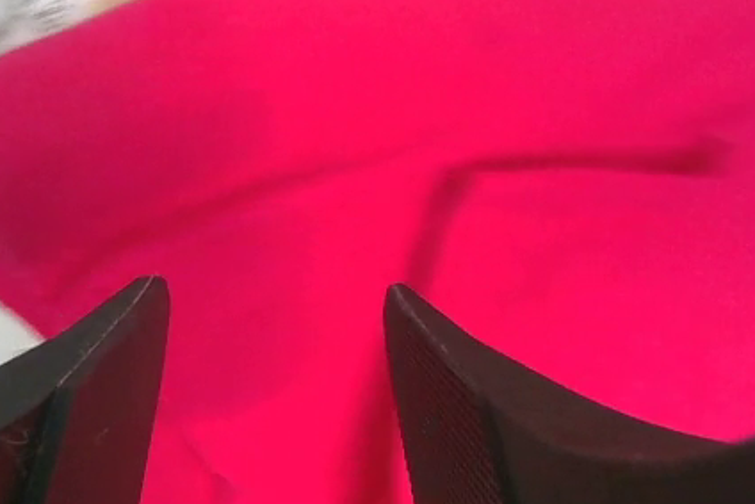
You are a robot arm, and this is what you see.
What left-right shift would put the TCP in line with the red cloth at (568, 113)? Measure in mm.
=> right: 93
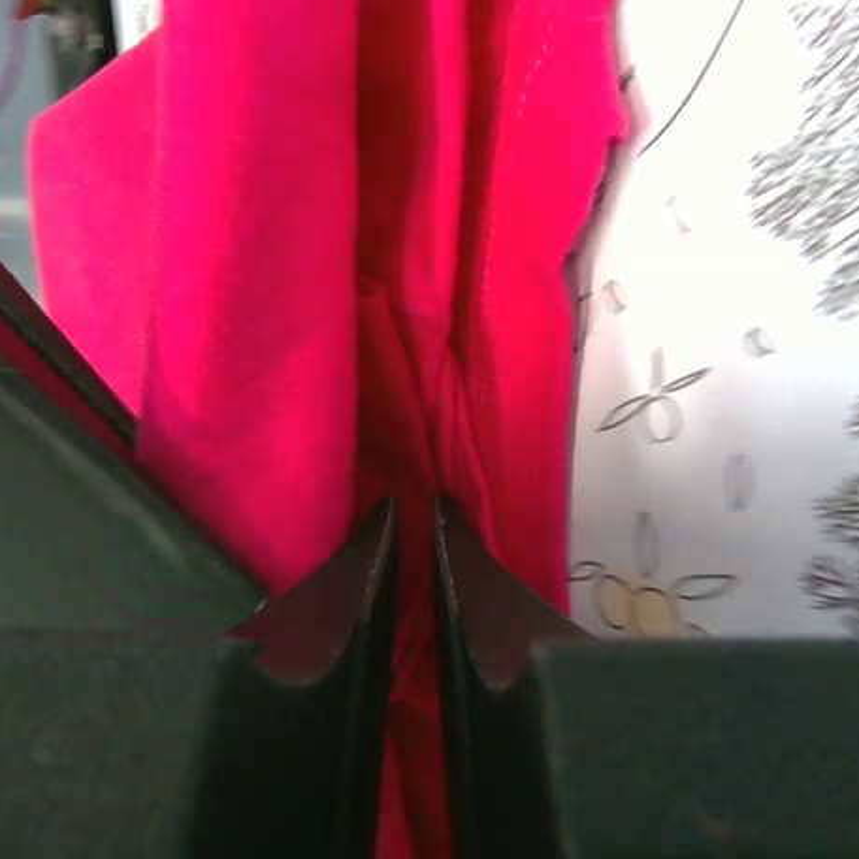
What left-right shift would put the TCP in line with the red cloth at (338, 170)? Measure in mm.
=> left: 11
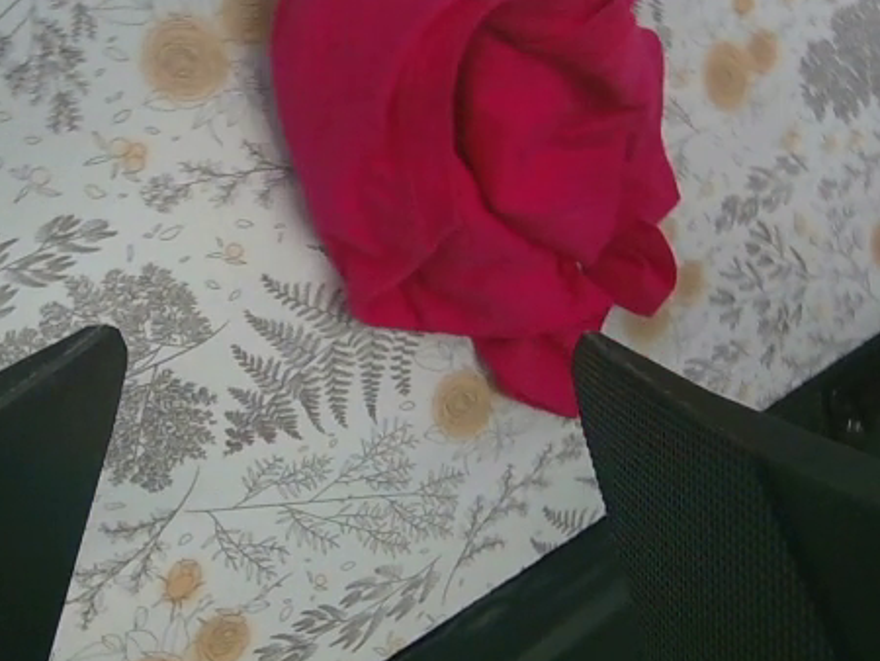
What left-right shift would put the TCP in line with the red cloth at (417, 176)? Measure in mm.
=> right: 31
